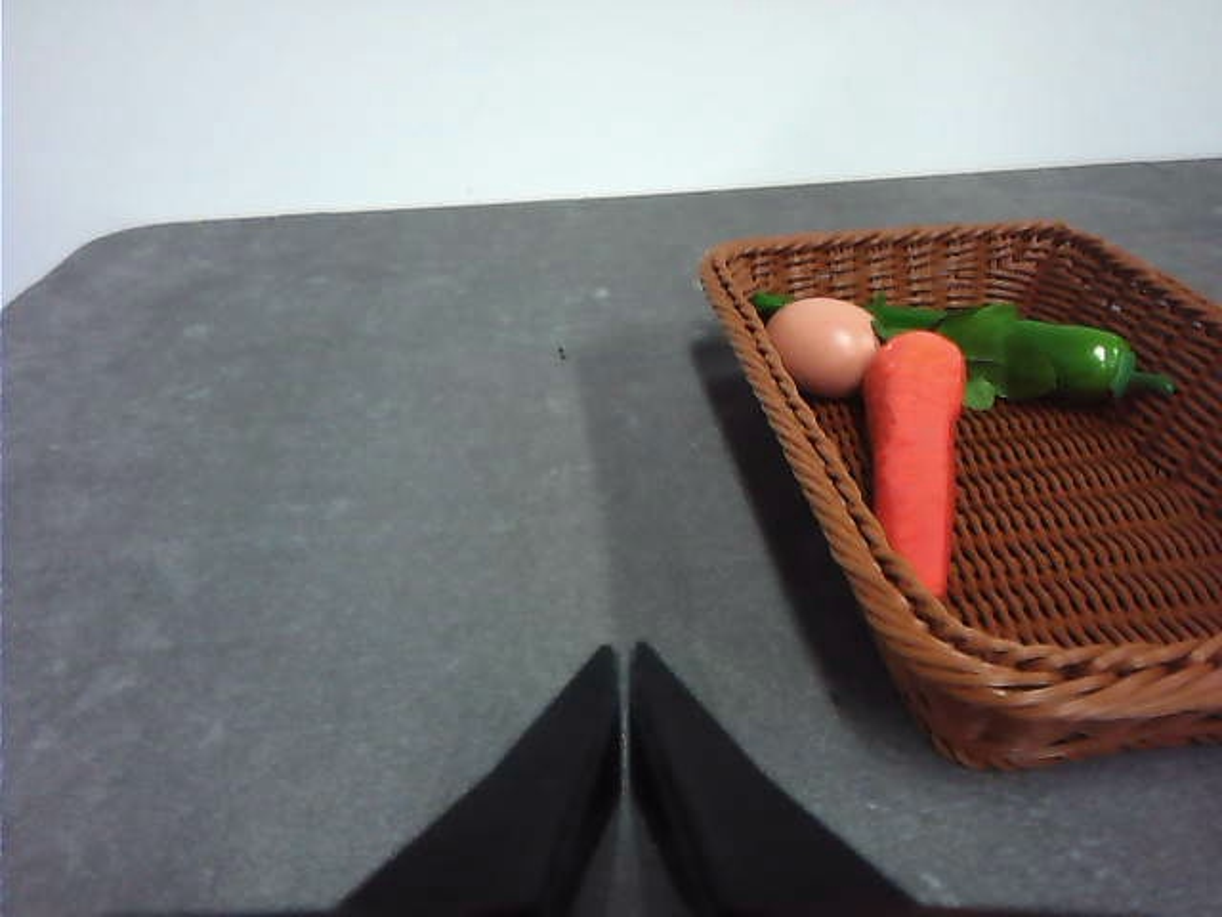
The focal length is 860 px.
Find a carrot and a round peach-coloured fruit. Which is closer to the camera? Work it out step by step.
Carrot: pixel (917, 449), depth: about 30.8 cm
Round peach-coloured fruit: pixel (825, 346), depth: about 37.5 cm
Compare the depths: 30.8 < 37.5
Closer to the camera: carrot
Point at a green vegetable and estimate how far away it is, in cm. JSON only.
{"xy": [1022, 354], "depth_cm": 37.5}
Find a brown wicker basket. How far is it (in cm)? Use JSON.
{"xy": [993, 671], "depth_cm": 19.0}
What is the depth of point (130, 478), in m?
0.387
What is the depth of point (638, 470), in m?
0.379
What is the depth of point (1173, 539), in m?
0.309
